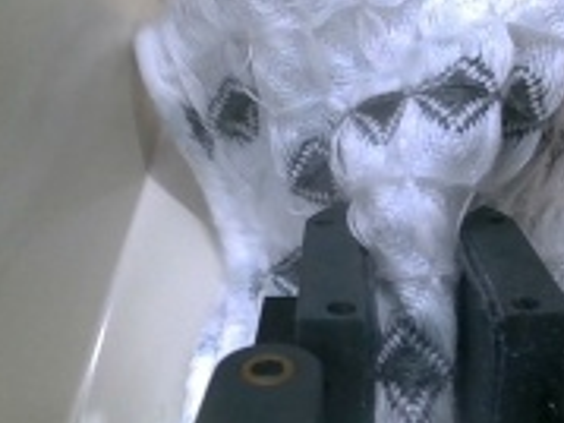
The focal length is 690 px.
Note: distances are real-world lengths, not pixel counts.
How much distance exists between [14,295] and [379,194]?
0.199 feet

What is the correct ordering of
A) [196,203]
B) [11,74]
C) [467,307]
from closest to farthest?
1. [467,307]
2. [11,74]
3. [196,203]

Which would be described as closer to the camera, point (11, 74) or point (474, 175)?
point (474, 175)

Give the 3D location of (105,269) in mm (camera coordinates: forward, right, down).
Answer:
(138, -34, 12)

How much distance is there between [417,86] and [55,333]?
0.248 ft

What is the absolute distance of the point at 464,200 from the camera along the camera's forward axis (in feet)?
0.285

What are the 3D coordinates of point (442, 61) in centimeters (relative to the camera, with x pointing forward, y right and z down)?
(8.7, 2.1, -1.9)

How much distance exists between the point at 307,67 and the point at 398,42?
1.3cm

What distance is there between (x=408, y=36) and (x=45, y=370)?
0.081 m

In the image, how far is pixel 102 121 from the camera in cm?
11.6

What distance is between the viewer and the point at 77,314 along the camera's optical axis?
12.9 cm

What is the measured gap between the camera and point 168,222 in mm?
147

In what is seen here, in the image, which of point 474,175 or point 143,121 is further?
point 143,121

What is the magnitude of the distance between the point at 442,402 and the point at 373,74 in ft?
0.144

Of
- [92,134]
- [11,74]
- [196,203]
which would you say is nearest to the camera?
[11,74]

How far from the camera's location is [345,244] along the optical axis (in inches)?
3.49

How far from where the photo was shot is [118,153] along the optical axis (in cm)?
13.7

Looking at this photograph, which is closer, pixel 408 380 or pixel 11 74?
pixel 408 380

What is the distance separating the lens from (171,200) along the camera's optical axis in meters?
0.150

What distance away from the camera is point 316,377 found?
0.068 metres

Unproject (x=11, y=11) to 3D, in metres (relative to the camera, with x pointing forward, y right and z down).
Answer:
(0.106, -0.040, -0.030)

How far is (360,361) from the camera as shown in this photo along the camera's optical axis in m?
0.075
